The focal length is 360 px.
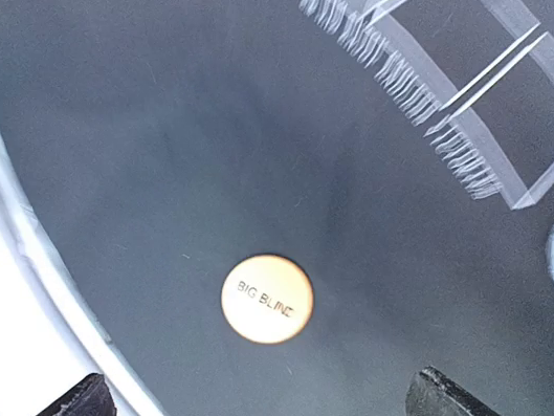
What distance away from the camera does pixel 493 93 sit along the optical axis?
17.9 centimetres

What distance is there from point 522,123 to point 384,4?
0.358 feet

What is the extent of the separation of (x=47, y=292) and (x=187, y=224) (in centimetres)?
11.5

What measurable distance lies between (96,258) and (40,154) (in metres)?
0.085

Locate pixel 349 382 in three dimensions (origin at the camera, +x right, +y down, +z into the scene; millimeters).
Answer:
(42, 99, 184)

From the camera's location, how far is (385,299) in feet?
0.601

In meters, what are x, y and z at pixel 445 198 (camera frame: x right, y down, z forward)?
(0.093, -0.005, 0.181)

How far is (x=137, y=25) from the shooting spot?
200 millimetres

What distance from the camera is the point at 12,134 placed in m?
0.207

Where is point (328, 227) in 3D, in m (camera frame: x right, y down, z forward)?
(0.027, 0.010, 0.187)

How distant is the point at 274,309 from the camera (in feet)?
0.615

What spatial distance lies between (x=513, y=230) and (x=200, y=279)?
0.600ft

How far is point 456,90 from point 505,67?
1.67 inches

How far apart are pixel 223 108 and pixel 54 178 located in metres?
0.121

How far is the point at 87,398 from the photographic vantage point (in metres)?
0.078

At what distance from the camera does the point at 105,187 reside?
199 mm

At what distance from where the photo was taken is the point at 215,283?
19.1cm

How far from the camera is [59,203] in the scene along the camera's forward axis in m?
0.201
